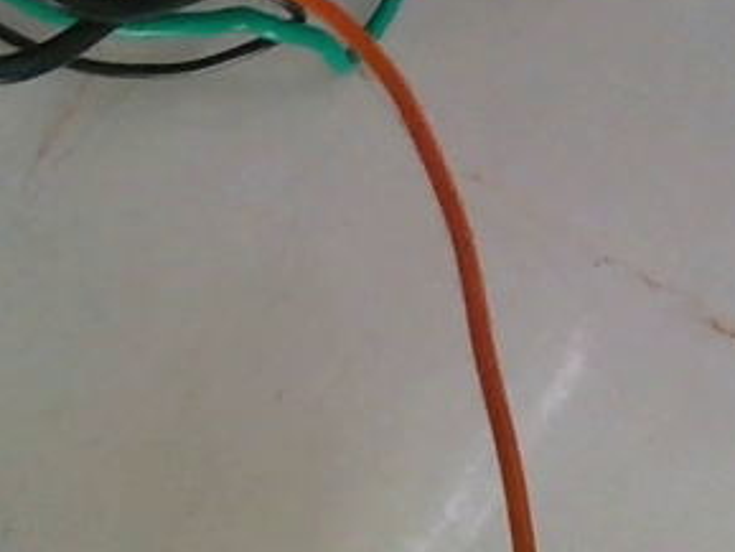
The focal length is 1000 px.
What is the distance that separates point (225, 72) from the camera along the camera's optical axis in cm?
13.6

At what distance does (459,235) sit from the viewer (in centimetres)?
14.3

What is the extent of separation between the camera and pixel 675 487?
0.157m

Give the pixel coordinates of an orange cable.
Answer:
(497, 400)

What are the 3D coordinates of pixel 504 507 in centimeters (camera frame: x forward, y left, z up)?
(14.8, -2.1, -3.4)

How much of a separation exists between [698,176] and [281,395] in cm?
7.6

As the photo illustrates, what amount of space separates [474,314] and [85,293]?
0.053m

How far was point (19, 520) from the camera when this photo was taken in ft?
0.423

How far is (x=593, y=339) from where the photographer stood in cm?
15.3

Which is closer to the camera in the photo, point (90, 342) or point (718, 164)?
point (90, 342)

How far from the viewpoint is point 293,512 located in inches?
5.47

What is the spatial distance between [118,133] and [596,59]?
2.85 inches

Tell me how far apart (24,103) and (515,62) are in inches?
2.69

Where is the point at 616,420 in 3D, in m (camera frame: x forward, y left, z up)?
(0.154, -0.039, -0.023)

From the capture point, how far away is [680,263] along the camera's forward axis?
15.7cm

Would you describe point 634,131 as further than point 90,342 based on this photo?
Yes

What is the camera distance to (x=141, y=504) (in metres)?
0.133
